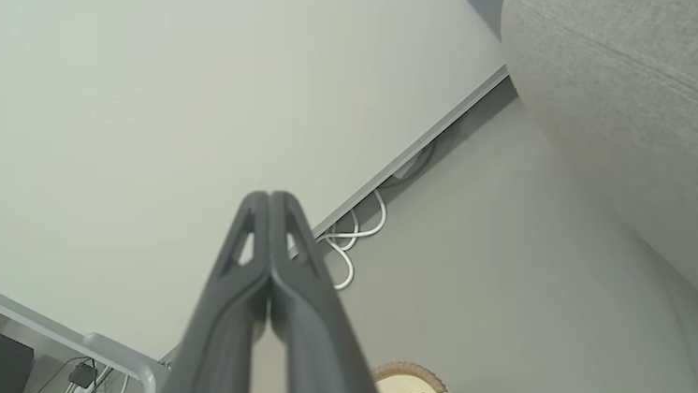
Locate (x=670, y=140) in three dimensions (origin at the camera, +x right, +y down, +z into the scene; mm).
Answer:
(163, -29, 256)

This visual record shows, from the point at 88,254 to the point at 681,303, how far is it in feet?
2.79

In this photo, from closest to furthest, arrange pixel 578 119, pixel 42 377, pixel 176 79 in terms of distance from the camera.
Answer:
pixel 578 119 < pixel 176 79 < pixel 42 377

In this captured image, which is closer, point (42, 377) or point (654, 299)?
point (654, 299)

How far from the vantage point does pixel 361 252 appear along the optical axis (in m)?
0.86

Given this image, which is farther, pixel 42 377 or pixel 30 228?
pixel 42 377

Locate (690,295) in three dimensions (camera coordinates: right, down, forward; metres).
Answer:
(0.337, 0.098, 0.502)

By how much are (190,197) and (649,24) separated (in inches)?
26.18

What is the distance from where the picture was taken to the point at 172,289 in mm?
860

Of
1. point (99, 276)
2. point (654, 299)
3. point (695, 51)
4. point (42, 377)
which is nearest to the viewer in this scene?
point (695, 51)

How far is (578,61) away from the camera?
31.6cm

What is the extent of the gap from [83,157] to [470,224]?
0.62m

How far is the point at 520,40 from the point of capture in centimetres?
38.4

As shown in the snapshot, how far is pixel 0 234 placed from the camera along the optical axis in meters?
0.71

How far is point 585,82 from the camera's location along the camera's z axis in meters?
0.31

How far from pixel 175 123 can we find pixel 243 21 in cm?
19.2

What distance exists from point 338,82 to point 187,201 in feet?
1.07

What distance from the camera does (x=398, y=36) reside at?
692mm

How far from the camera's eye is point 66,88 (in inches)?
23.93

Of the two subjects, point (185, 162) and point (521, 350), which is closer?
point (521, 350)

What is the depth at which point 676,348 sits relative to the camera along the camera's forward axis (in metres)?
0.48

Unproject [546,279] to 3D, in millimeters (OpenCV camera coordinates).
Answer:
(241, 102, 610)

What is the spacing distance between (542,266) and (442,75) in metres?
0.32
